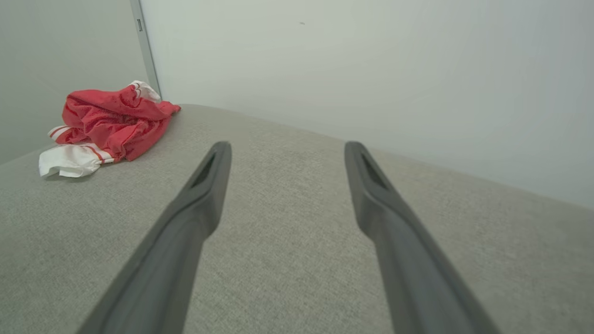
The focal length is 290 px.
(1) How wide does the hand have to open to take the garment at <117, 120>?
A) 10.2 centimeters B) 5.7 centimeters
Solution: A
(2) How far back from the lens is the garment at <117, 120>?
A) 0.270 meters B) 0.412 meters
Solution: B
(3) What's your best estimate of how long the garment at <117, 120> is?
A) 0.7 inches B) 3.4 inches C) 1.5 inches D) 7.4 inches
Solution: D
